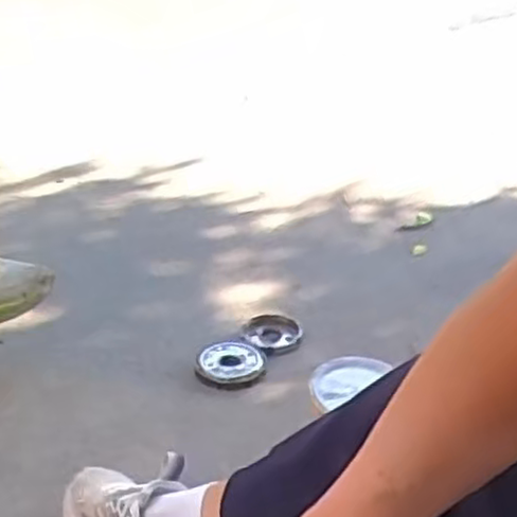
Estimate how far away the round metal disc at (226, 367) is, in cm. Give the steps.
Endpoints: (194, 365), (266, 365)
Actual size ≈ 11.0 cm
Size in pixels = 266 - 194 = 72 px
Focal length ≈ 750 px
Distance = focal length · actual size / size in pixels = 750 · 11.0 / 72 = 114.6 cm
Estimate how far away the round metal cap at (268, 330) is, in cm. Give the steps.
Endpoints: (240, 333), (303, 333)
Actual size ≈ 10.4 cm
Size in pixels = 303 - 240 = 63 px
Distance = focal length · actual size / size in pixels = 750 · 10.4 / 63 = 123.8 cm
